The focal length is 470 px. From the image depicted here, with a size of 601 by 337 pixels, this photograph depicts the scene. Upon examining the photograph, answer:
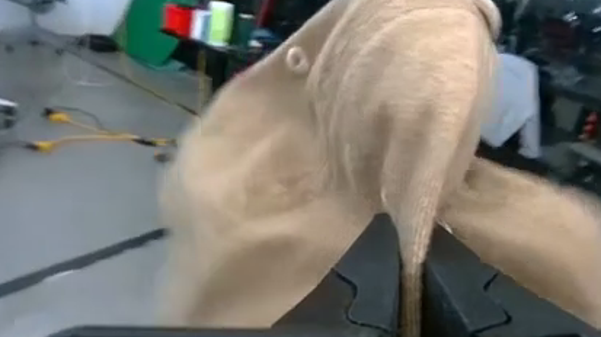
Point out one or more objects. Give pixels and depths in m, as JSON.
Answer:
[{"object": "hat", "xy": [370, 140], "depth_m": 0.117}]

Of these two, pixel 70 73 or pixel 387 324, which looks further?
pixel 70 73

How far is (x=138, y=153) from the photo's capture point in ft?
10.666

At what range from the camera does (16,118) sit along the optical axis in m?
3.273

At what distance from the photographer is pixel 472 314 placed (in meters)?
0.060

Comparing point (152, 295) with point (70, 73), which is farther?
point (70, 73)

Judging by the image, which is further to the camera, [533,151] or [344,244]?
[533,151]

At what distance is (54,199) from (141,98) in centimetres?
200.4

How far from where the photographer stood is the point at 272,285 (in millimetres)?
129

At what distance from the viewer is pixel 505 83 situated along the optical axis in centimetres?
307.8

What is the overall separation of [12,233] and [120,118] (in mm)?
1738

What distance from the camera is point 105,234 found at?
7.573 ft

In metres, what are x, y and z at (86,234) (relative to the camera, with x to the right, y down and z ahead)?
(-0.985, 0.306, 2.283)

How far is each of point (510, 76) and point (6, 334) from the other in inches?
119.27

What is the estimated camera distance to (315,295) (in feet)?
0.219

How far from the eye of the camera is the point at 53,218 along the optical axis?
236.1cm

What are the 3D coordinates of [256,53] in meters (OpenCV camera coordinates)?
(-0.240, -0.650, 2.663)

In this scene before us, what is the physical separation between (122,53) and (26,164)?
298.1 cm
